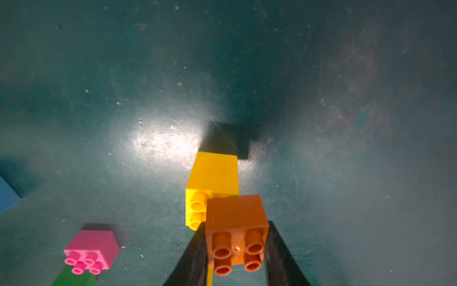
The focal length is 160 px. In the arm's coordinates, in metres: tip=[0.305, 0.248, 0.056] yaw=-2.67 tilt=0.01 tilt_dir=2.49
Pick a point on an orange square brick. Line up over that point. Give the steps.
Orange square brick: at (237, 227)
Spot straight below the gripper: (231, 232)
Error right in the picture ≈ 0.002 m
Error up in the picture ≈ 0.025 m
Picture right, in the arm's axes = (cos(yaw), sin(yaw)) = (cos(-2.67), sin(-2.67)) = (-0.891, -0.454)
Picture up, in the arm's axes = (-sin(yaw), cos(yaw)) = (0.454, -0.891)
Move = error right × picture right + error up × picture up = 0.002 × (-0.891, -0.454) + 0.025 × (0.454, -0.891) = (0.010, -0.023) m
Target = tip + move = (0.305, 0.248) + (0.010, -0.023) = (0.315, 0.225) m
Distance to move = √(0.010² + (-0.023)²) = 0.025 m
Lined up before moving (within 0.02 m)? 0.025 ≥ 0.02, so no
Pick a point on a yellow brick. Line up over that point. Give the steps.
Yellow brick: at (213, 180)
Spot straight below the gripper: (231, 232)
Error right in the picture ≈ -0.012 m
Error up in the picture ≈ 0.022 m
Picture right, in the arm's axes = (cos(yaw), sin(yaw)) = (cos(-2.67), sin(-2.67)) = (-0.891, -0.454)
Picture up, in the arm's axes = (-sin(yaw), cos(yaw)) = (0.454, -0.891)
Move = error right × picture right + error up × picture up = -0.012 × (-0.891, -0.454) + 0.022 × (0.454, -0.891) = (0.021, -0.014) m
Target = tip + move = (0.305, 0.248) + (0.021, -0.014) = (0.326, 0.234) m
Distance to move = √(0.021² + (-0.014)²) = 0.025 m
Lined up before moving (within 0.02 m)? 0.025 ≥ 0.02, so no
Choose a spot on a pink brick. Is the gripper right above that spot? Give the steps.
Pink brick: at (91, 251)
Spot straight below the gripper: (231, 232)
Error right in the picture ≈ -0.132 m
Error up in the picture ≈ -0.066 m
Picture right, in the arm's axes = (cos(yaw), sin(yaw)) = (cos(-2.67), sin(-2.67)) = (-0.891, -0.454)
Picture up, in the arm's axes = (-sin(yaw), cos(yaw)) = (0.454, -0.891)
Move = error right × picture right + error up × picture up = -0.132 × (-0.891, -0.454) + (-0.066) × (0.454, -0.891) = (0.088, 0.119) m
Target = tip + move = (0.305, 0.248) + (0.088, 0.119) = (0.393, 0.367) m
Distance to move = √(0.088² + 0.119²) = 0.148 m
Lined up (within 0.02 m)? 0.148 ≥ 0.02, so no
